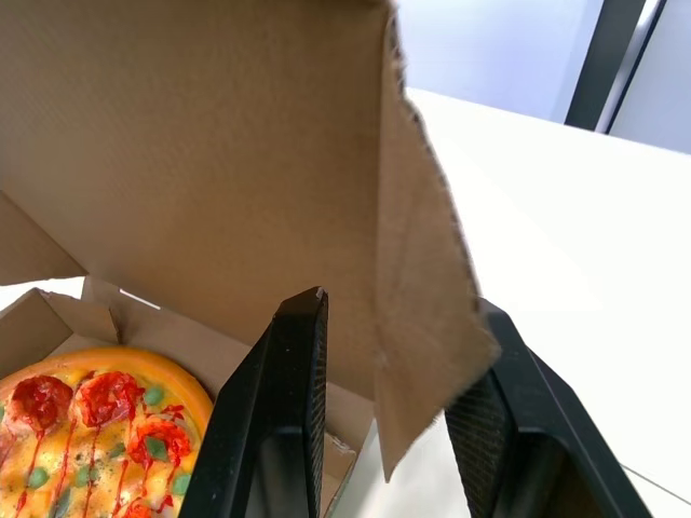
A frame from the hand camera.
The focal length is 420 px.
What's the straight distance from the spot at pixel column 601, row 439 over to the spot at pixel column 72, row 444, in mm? 245
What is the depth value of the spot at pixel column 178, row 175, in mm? 122
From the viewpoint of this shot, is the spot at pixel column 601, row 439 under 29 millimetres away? No
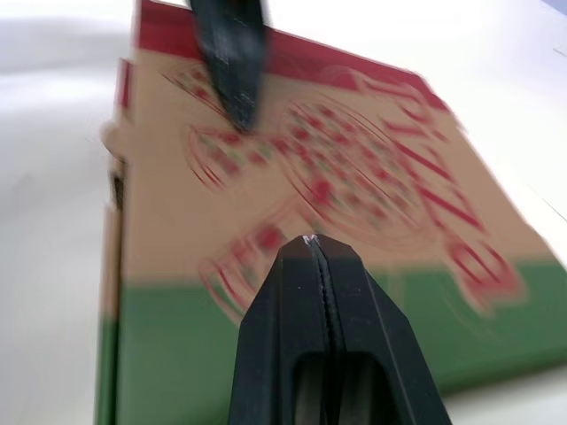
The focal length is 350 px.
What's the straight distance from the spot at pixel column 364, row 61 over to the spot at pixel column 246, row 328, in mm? 229
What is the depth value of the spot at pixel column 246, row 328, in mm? 65
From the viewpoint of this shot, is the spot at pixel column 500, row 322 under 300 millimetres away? Yes
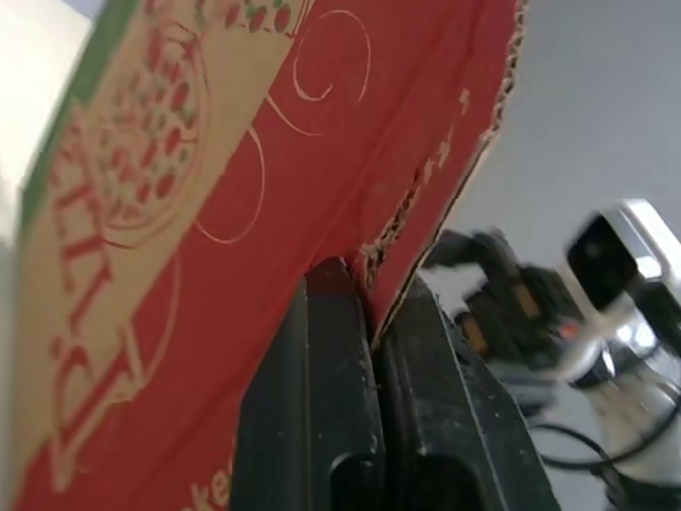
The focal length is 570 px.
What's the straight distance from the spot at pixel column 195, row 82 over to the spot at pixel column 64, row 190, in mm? 108
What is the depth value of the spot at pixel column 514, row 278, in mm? 314
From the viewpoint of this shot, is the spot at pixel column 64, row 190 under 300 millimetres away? Yes
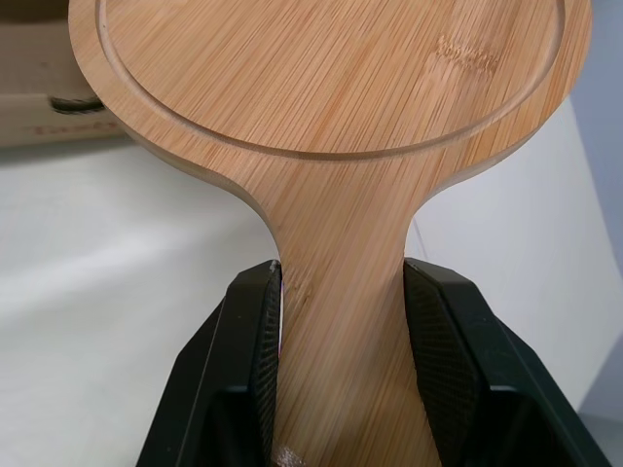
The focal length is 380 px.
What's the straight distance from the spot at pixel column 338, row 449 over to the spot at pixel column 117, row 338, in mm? 118
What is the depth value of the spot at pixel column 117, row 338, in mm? 159
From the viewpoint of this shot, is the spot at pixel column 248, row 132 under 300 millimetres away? Yes
